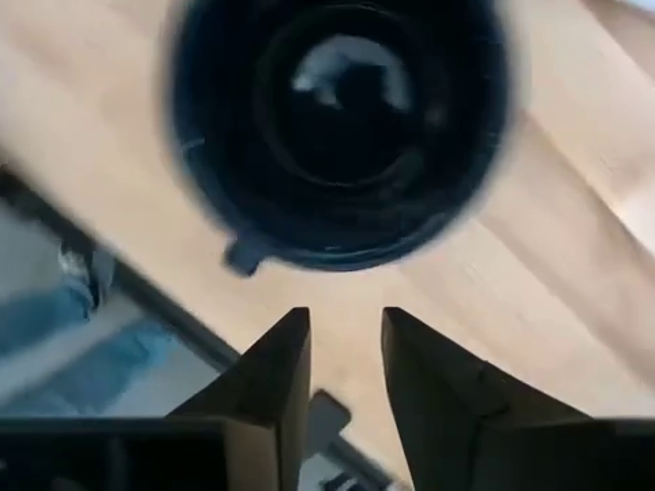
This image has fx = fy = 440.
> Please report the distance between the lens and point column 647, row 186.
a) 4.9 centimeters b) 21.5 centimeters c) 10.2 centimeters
b)
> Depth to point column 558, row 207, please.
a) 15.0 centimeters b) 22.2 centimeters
b)
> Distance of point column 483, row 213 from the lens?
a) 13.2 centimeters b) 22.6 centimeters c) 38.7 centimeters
b)
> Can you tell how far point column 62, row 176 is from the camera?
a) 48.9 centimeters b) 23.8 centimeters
b)
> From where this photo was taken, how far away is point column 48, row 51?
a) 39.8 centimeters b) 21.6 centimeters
b)
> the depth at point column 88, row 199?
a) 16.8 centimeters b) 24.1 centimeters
b)
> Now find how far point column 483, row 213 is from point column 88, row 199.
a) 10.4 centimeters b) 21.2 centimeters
b)
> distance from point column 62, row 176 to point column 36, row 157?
1.7 centimeters
